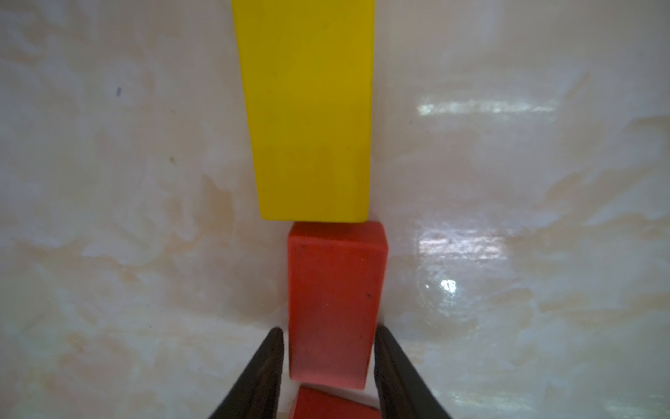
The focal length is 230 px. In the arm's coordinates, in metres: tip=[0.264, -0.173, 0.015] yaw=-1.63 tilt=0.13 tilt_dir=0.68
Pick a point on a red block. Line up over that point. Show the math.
Red block: at (335, 301)
Spot straight below the gripper: (331, 338)
Error right in the picture ≈ 0.003 m
Error up in the picture ≈ 0.025 m
Picture right, in the arm's axes = (cos(yaw), sin(yaw)) = (cos(-1.63), sin(-1.63)) = (-0.059, -0.998)
Picture up, in the arm's axes = (-sin(yaw), cos(yaw)) = (0.998, -0.059)
Move = error right × picture right + error up × picture up = 0.003 × (-0.059, -0.998) + 0.025 × (0.998, -0.059) = (0.025, -0.004) m
Goal = tip + move = (0.264, -0.173) + (0.025, -0.004) = (0.289, -0.177) m
Distance to move = √(0.025² + (-0.004)²) = 0.025 m
Lined up already (within 0.02 m)? 0.025 ≥ 0.02, so no
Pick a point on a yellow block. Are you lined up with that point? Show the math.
Yellow block: at (312, 109)
Spot straight below the gripper: (331, 338)
Error right in the picture ≈ -0.003 m
Error up in the picture ≈ 0.081 m
Picture right, in the arm's axes = (cos(yaw), sin(yaw)) = (cos(-1.63), sin(-1.63)) = (-0.059, -0.998)
Picture up, in the arm's axes = (-sin(yaw), cos(yaw)) = (0.998, -0.059)
Move = error right × picture right + error up × picture up = -0.003 × (-0.059, -0.998) + 0.081 × (0.998, -0.059) = (0.081, -0.002) m
Goal = tip + move = (0.264, -0.173) + (0.081, -0.002) = (0.345, -0.175) m
Distance to move = √(0.081² + (-0.002)²) = 0.081 m
Lined up (within 0.02 m)? 0.081 ≥ 0.02, so no
